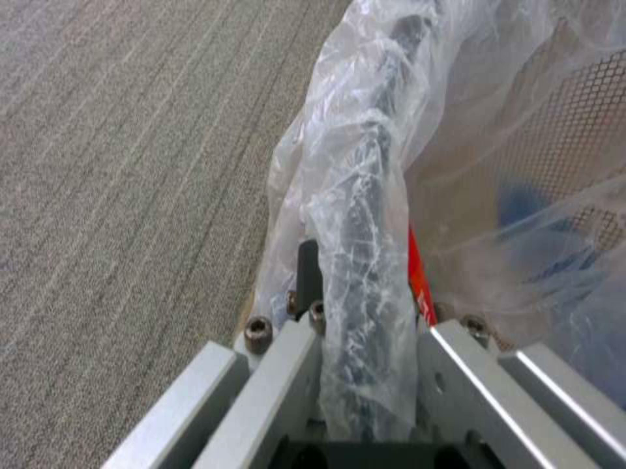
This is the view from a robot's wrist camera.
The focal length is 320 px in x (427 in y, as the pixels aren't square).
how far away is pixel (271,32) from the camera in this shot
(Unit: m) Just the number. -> 0.732
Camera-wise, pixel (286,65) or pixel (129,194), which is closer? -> pixel (129,194)
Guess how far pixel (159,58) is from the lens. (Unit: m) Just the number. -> 0.657
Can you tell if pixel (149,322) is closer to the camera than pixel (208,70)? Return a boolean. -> True
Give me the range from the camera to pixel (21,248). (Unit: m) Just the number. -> 0.476
